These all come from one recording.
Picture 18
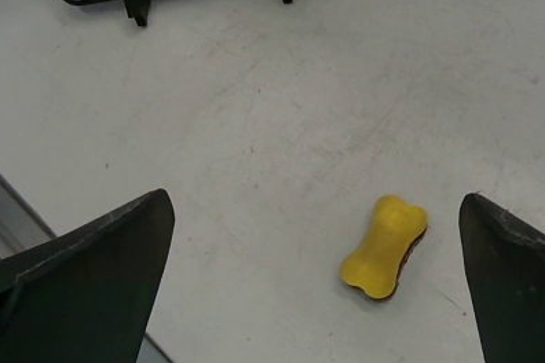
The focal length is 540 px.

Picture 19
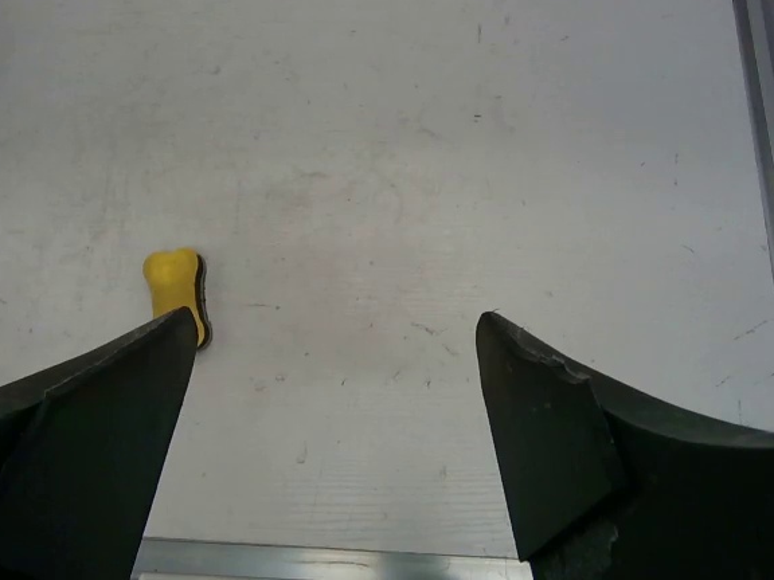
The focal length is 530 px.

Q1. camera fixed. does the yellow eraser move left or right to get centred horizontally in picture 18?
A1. Left

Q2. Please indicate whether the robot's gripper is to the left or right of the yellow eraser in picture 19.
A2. Right

